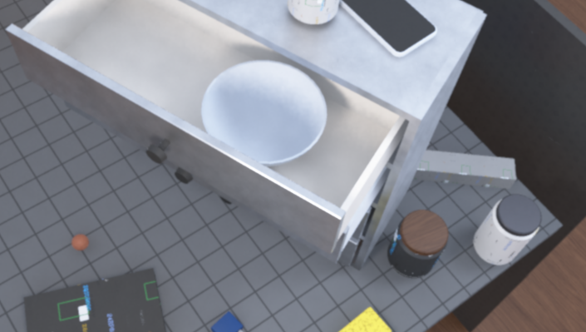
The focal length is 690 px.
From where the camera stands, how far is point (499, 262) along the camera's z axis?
127.0cm

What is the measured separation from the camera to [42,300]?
1158 mm

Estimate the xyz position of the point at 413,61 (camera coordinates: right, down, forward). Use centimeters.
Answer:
(15.4, -13.3, 88.3)

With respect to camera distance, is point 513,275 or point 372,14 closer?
point 372,14

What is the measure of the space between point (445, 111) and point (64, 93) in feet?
2.674

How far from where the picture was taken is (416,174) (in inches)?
53.08

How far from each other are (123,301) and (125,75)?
1.325 ft

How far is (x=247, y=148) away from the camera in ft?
3.058

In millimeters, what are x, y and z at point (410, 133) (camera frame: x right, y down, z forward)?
(147, -41, 869)

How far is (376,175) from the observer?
917mm

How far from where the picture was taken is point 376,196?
1054 mm

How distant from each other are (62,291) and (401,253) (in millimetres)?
581

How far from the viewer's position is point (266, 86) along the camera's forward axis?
0.966m

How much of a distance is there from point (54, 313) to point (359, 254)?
20.62 inches

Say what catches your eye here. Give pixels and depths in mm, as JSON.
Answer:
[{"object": "book", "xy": [96, 326], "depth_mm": 1143}, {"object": "phone", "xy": [385, 13], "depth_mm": 909}, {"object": "jar", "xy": [417, 244], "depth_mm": 1168}]

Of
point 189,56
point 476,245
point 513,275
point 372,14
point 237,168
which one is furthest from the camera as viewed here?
point 513,275

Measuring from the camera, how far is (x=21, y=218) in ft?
4.162

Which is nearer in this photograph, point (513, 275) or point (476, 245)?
point (476, 245)
